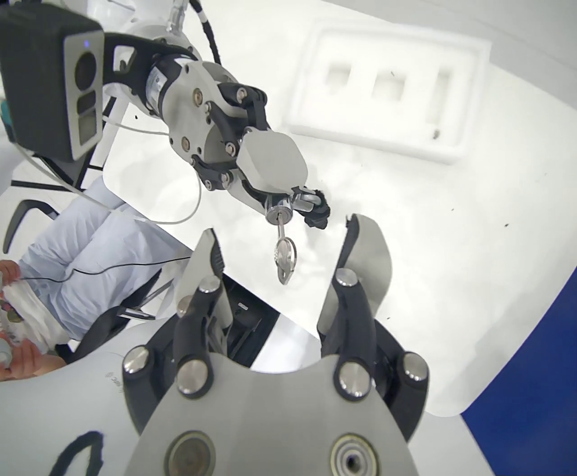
Input: Can you tell how far the surface at [237, 240] is from the camera? Use mm.
Output: 474
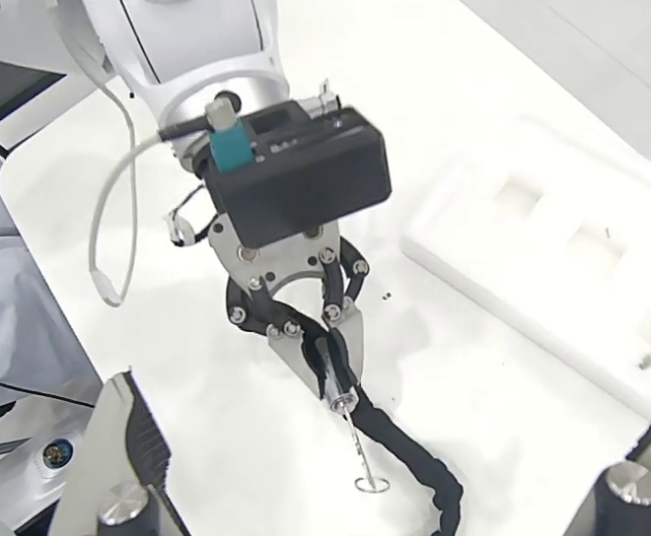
Input: Can you tell how far the surface at [476, 265] is from the camera? Use mm.
Output: 443
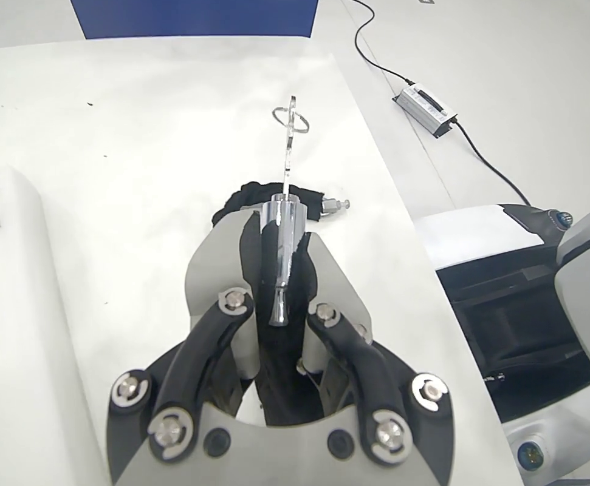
Input: Can you tell how far the lock at [279, 256] is from the camera? Use mm.
Output: 116
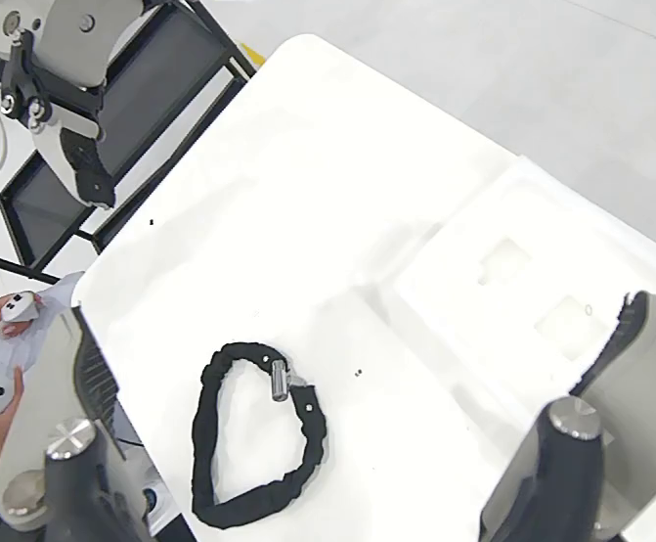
Input: Can you tell how far the tray at [586, 256] is from the camera? Use mm.
Output: 445
